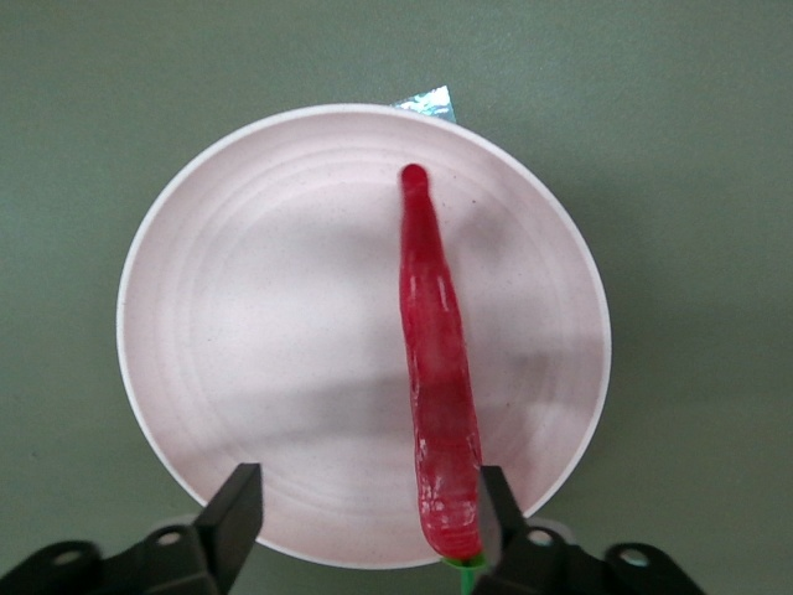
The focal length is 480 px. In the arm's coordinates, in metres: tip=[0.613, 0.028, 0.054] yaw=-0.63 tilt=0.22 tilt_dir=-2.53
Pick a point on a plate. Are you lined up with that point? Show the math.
Plate: pixel (263, 347)
Where the gripper would land: (386, 403)
Offset right in the image ≈ -0.055 m
Offset up in the image ≈ 0.027 m
Image right, in the arm's axes = (cos(yaw), sin(yaw)) = (cos(-0.63), sin(-0.63)) = (0.808, -0.589)
Image up, in the arm's axes = (-sin(yaw), cos(yaw)) = (0.589, 0.808)
Move = offset right · image right + offset up · image up = -0.055 · (0.808, -0.589) + 0.027 · (0.589, 0.808) = (-0.029, 0.054) m
Target = tip + move = (0.613, 0.028) + (-0.029, 0.054) = (0.584, 0.082) m
Distance to move = √((-0.029)² + 0.054²) = 0.061 m
Lined up (within 0.02 m)? 0.061 ≥ 0.02, so no
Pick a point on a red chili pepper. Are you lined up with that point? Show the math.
Red chili pepper: pixel (441, 399)
Where the gripper would land: (386, 403)
Offset right in the image ≈ 0.025 m
Offset up in the image ≈ 0.015 m
Image right, in the arm's axes = (cos(yaw), sin(yaw)) = (cos(-0.63), sin(-0.63)) = (0.808, -0.589)
Image up, in the arm's axes = (-sin(yaw), cos(yaw)) = (0.589, 0.808)
Move = offset right · image right + offset up · image up = 0.025 · (0.808, -0.589) + 0.015 · (0.589, 0.808) = (0.029, -0.003) m
Target = tip + move = (0.613, 0.028) + (0.029, -0.003) = (0.642, 0.025) m
Distance to move = √(0.029² + (-0.003)²) = 0.029 m
Lined up (within 0.02 m)? 0.029 ≥ 0.02, so no
